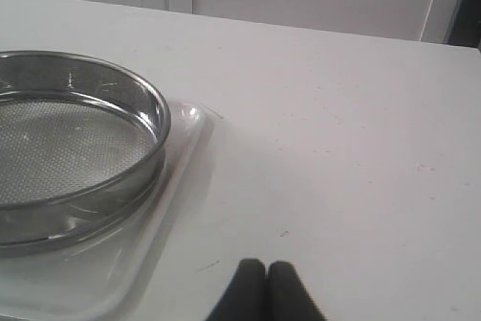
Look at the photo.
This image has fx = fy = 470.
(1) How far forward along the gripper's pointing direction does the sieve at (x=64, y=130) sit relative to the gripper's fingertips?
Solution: About 11.6 in.
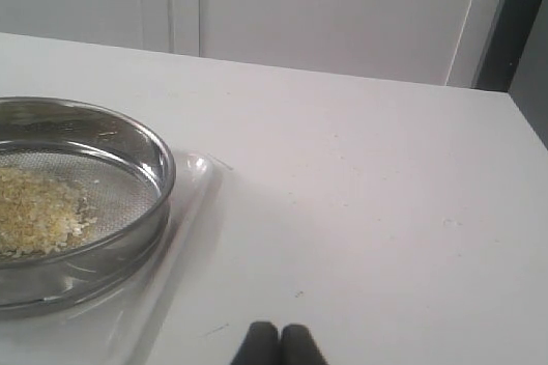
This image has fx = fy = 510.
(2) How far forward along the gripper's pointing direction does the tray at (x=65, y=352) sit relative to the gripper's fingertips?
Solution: About 6.0 in.
